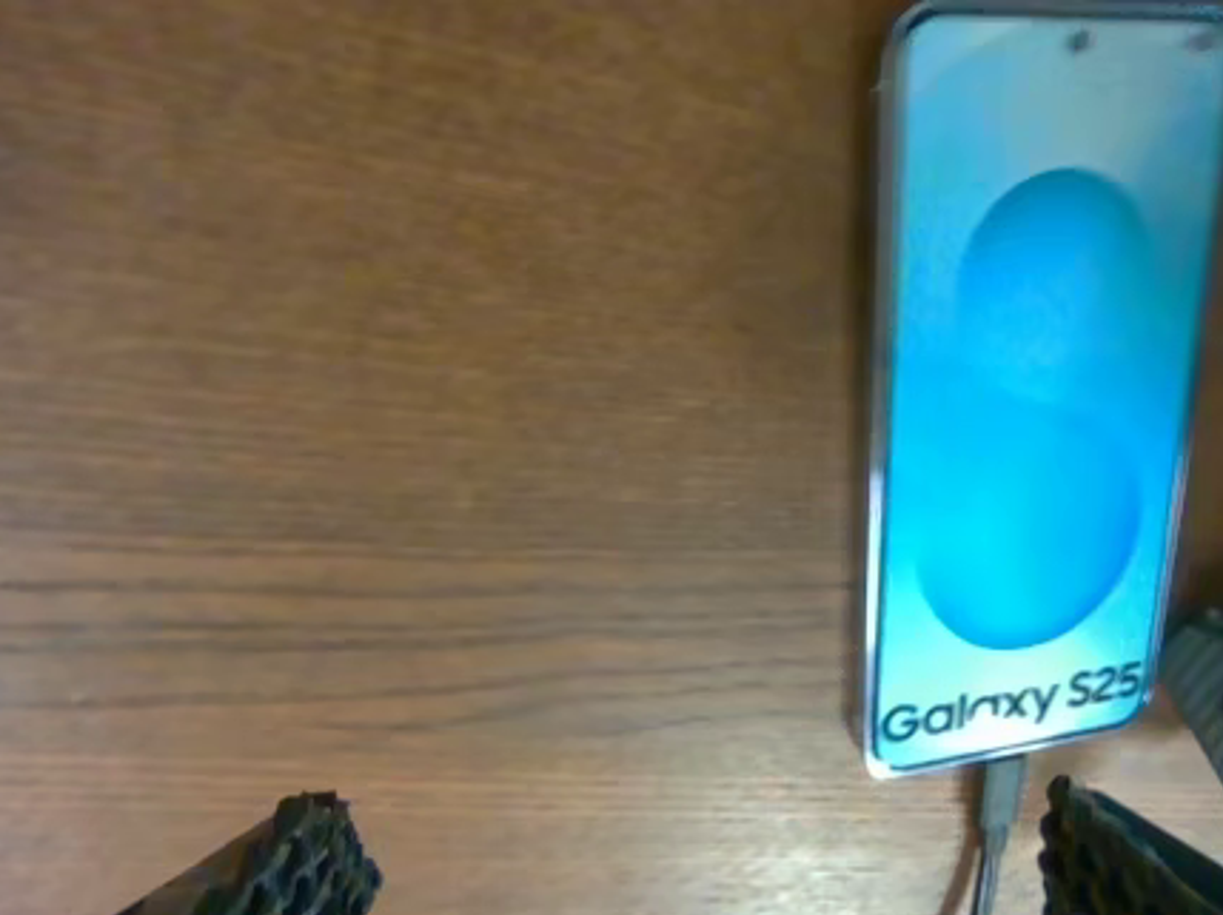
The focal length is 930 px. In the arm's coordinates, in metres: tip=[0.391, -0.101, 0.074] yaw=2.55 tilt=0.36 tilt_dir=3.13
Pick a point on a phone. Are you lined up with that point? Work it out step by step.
Phone: pixel (1056, 104)
Going straight down, the gripper lands at: (571, 582)
Gap right in the image: about 0.085 m
Gap up in the image: about 0.086 m
Image right, in the arm's axes = (cos(yaw), sin(yaw)) = (cos(2.55), sin(2.55)) = (-0.830, 0.558)
Image up, in the arm's axes = (-sin(yaw), cos(yaw)) = (-0.558, -0.830)
Move = gap right * image right + gap up * image up = 0.085 * (-0.830, 0.558) + 0.086 * (-0.558, -0.830) = (-0.119, -0.024) m
Target = tip + move = (0.391, -0.101) + (-0.119, -0.024) = (0.272, -0.125) m
Length of the move = sqrt((-0.119)^2 + (-0.024)^2) = 0.121 m
Lined up (within 0.02 m)? 0.121 >= 0.02, so no
